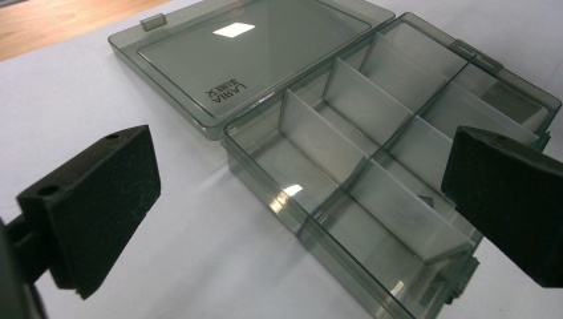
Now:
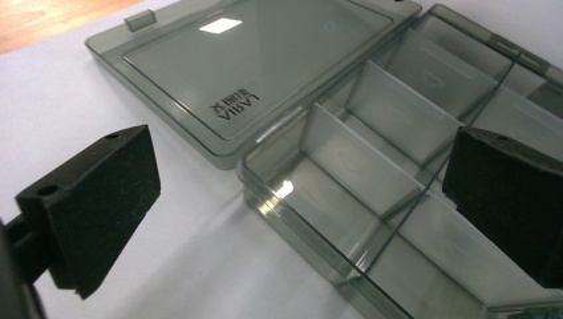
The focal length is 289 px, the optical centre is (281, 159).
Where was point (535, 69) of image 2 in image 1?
[488, 70]
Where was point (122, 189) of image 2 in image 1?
on the gripper
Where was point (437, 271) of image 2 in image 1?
[386, 233]
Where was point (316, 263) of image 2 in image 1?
[284, 219]
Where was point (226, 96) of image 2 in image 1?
[219, 84]
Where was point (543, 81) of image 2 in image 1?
[496, 80]
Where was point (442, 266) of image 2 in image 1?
[390, 228]
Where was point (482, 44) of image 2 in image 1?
[445, 47]
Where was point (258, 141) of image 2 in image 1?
[237, 116]
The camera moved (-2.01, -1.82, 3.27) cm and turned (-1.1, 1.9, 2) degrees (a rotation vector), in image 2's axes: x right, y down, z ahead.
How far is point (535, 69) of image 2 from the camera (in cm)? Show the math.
In image 1: (488, 70)
Lens distortion: small
Without the rotation = (488, 70) rotated by (1.1, -1.9, -2) degrees = (472, 59)
Shift in x = 472 - 535 = -63 px
Pixels from centre = 472 - 281 = 191 px
Depth = (focal length × move right - pixels from centre × move ahead) / shift = (289 × (-2.01) - 191 × 3.27) / (-63) = (-580.89 - 624.57) / (-63) = -1205.46 / (-63) = 19.1 cm
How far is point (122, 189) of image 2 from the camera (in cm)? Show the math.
In image 1: it moves with the camera, so can't triangulate
Depth by eye ≈ 7.2 cm
